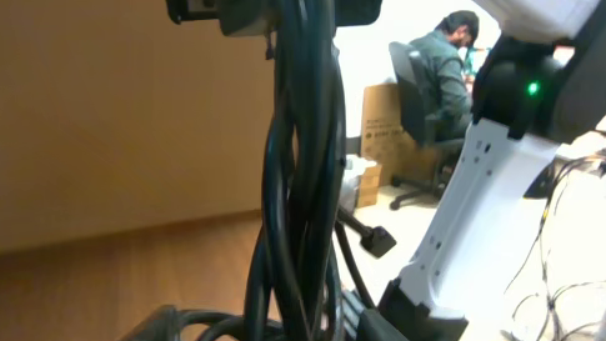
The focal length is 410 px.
1. Estimate the camera's range to the spot at <460, 94>. Give it in mm.
2327 mm
2. Please tell me the depth of the spot at <416, 329> as seen from the camera. Give it in mm.
419 mm
3. Taking 800 mm as the threshold, is the spot at <521, 129> beyond it from the camera?
no
4. Which is the far one, the spot at <103, 330> or the spot at <581, 23>?
the spot at <103, 330>
5. Quick check: how far is the spot at <521, 129> from the spot at <581, 23> in mm?
88 mm
